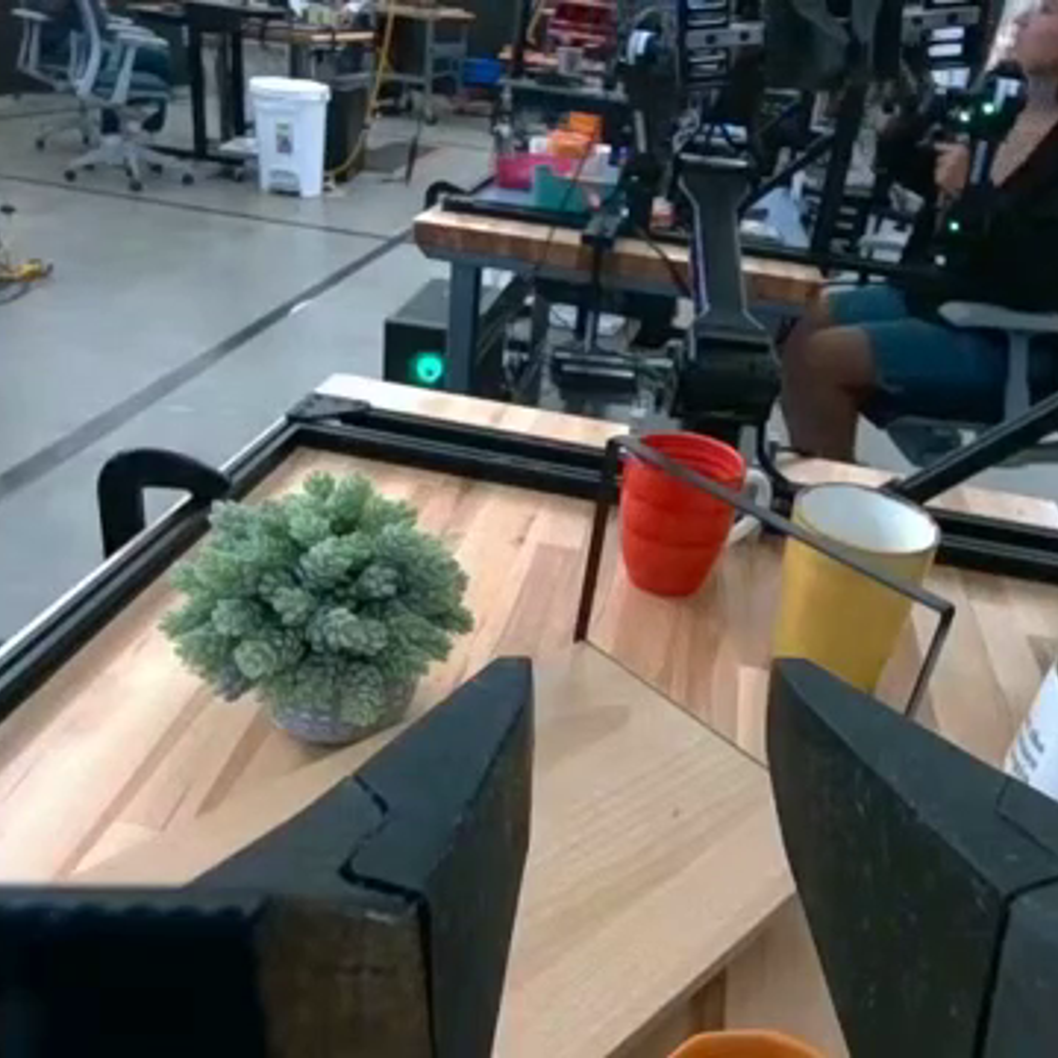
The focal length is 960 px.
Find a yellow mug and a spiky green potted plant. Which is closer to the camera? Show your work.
Yellow mug: pixel (841, 612), depth ≈ 60.2 cm
Spiky green potted plant: pixel (318, 615), depth ≈ 46.5 cm
Depths: 46.5 < 60.2
Closer to the camera: spiky green potted plant
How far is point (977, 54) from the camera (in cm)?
57.6
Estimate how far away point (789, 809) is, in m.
0.097
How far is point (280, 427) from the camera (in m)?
0.863
